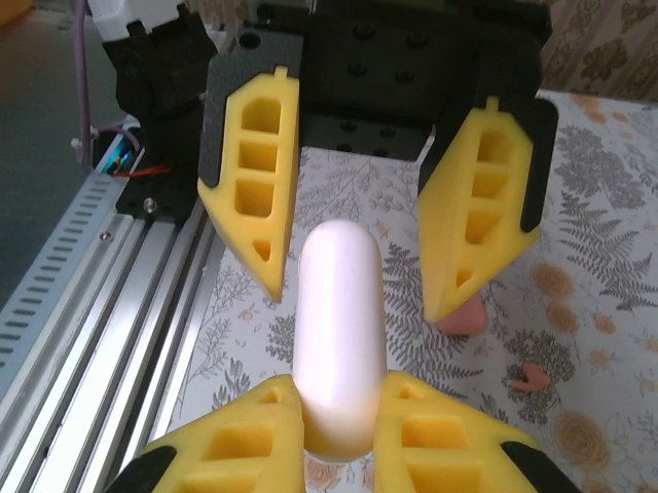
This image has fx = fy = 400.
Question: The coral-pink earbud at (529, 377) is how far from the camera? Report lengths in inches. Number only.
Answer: 12.7

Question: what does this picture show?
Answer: it shows two robot grippers with yellow fingers near a smooth white rounded object, above a surface with a plant and flower print.

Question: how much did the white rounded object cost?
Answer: can't tell from the photo

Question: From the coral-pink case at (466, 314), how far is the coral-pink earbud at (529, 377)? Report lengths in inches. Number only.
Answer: 2.7

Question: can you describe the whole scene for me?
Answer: a gripper with yellow fingers is holding a smooth white rounded object over a surface covered in a floral and fern print. another black gripper with yellow fingers is facing it, and a couple of small pinkish items lie on the surface. metal rails run along the left side.

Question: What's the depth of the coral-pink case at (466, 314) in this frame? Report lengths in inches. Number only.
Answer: 13.4

